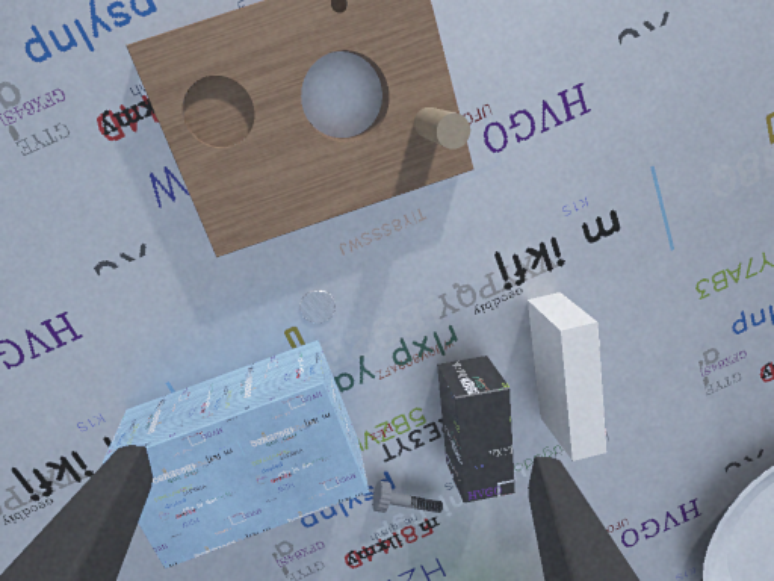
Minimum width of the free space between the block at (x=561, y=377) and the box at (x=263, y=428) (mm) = 121
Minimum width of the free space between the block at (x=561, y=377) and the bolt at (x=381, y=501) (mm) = 85
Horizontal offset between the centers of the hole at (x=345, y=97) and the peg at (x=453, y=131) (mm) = 44
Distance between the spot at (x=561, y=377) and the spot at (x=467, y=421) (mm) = 59
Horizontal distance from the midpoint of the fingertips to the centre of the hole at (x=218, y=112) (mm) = 62
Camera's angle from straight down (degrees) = 21
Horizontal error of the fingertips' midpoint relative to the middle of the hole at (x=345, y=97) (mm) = 60
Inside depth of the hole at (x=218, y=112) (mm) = 6
